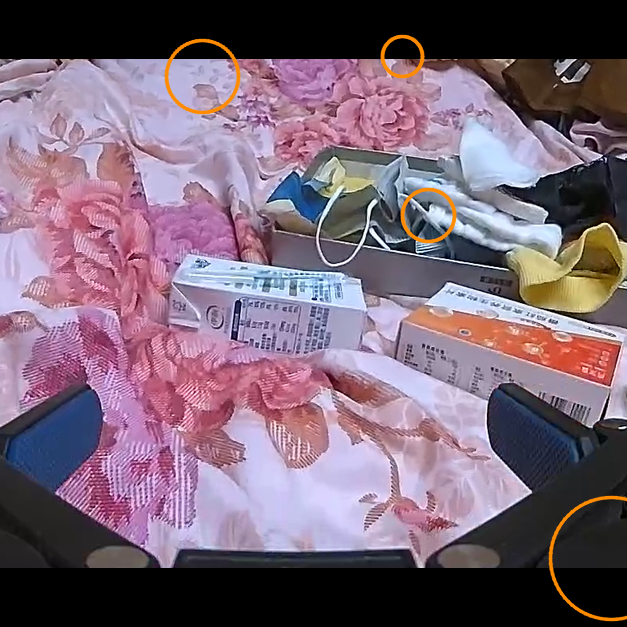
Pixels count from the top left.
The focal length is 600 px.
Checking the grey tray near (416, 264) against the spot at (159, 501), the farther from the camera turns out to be the grey tray near (416, 264).
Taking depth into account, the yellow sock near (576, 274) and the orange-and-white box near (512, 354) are 129 mm apart.
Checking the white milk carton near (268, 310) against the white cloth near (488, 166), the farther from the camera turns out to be the white cloth.
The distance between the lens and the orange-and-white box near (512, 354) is 314 mm.
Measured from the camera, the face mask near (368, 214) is 433 mm away.
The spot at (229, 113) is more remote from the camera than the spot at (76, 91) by 246 mm.
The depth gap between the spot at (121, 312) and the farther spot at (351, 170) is 331 mm.
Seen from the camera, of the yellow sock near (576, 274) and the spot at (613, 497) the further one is the yellow sock near (576, 274).
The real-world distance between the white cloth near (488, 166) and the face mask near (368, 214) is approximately 98 mm.
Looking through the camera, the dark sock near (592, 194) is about 422 mm away.
